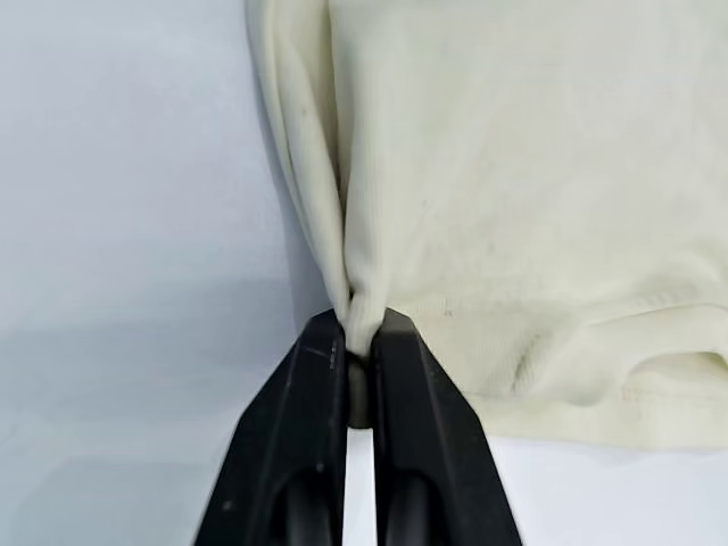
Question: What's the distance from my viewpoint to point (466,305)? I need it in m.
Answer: Estimated at 0.103 metres.

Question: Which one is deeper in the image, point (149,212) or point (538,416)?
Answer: My answer is point (538,416).

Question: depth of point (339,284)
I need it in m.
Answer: Approximately 0.081 metres.

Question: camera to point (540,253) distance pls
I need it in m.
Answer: About 0.107 metres.

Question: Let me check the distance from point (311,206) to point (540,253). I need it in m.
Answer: ~0.072 metres

